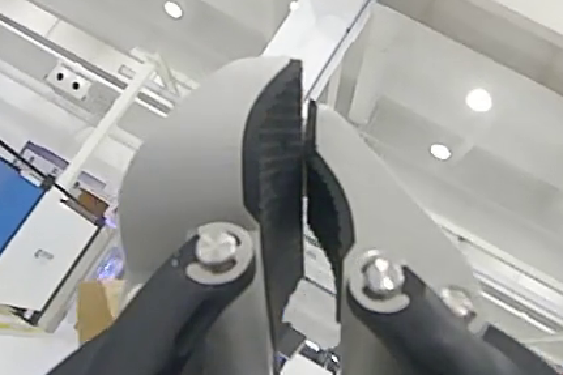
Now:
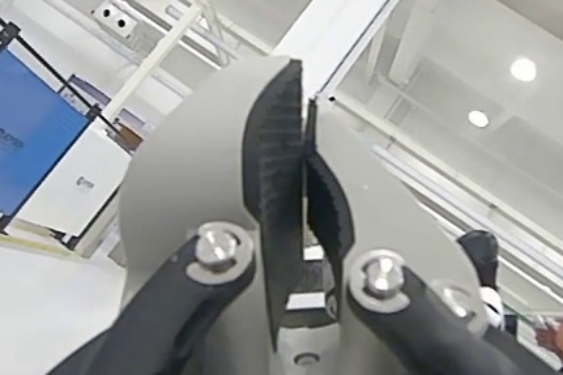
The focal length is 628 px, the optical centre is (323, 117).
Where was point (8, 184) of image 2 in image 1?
out of view
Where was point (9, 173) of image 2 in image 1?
out of view
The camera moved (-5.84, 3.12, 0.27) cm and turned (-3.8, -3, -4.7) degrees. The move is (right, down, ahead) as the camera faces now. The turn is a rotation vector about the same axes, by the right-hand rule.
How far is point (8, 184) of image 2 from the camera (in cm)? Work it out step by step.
Same point in image 1: out of view, so can't triangulate
Estimated depth ≈ 418.7 cm
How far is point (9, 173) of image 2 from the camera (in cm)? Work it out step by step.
Same point in image 1: out of view, so can't triangulate
Estimated depth ≈ 412.2 cm
